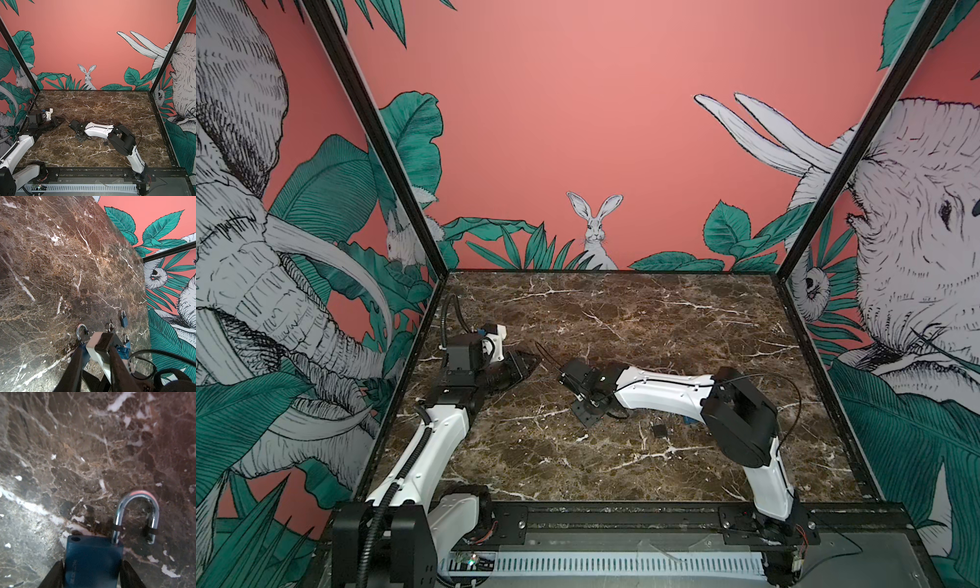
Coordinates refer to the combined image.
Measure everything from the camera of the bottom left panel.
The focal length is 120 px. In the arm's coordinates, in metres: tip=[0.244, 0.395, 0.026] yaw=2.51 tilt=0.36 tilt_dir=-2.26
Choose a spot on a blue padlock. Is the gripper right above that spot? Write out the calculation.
Blue padlock: at (92, 553)
Going straight down, the gripper lands at: (89, 567)
Gap right in the picture ≈ 0.002 m
Gap up in the picture ≈ 0.015 m
Picture right, in the arm's axes = (cos(yaw), sin(yaw)) = (cos(2.51), sin(2.51)) = (-0.807, 0.590)
Picture up, in the arm's axes = (-sin(yaw), cos(yaw)) = (-0.590, -0.807)
Move = gap right × picture right + gap up × picture up = 0.002 × (-0.807, 0.590) + 0.015 × (-0.590, -0.807) = (-0.010, -0.011) m
Goal = tip + move = (0.244, 0.395) + (-0.010, -0.011) = (0.234, 0.384) m
Distance to move = √((-0.010)² + (-0.011)²) = 0.015 m
Lined up (within 0.02 m)? 0.015 < 0.02, so yes
